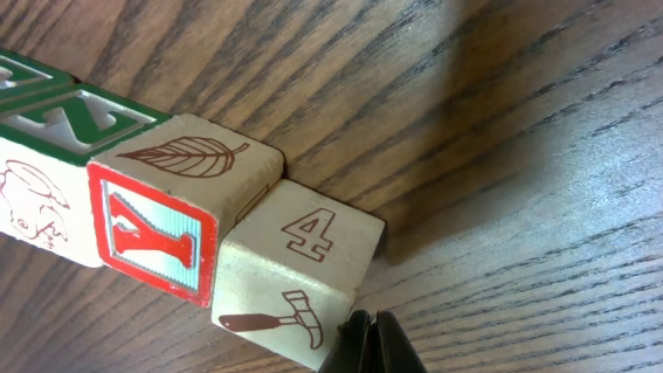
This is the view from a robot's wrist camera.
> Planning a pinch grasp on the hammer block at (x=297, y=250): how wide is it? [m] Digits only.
0.029
